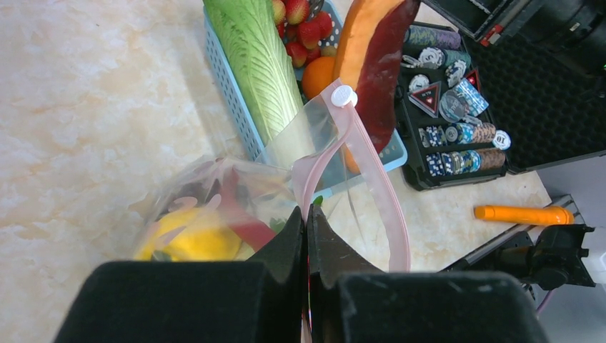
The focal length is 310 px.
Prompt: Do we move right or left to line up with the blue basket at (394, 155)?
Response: right

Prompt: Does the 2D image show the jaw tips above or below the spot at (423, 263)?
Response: above

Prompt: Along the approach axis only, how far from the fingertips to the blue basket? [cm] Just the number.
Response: 23.5

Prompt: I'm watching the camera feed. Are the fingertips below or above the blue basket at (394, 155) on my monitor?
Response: below

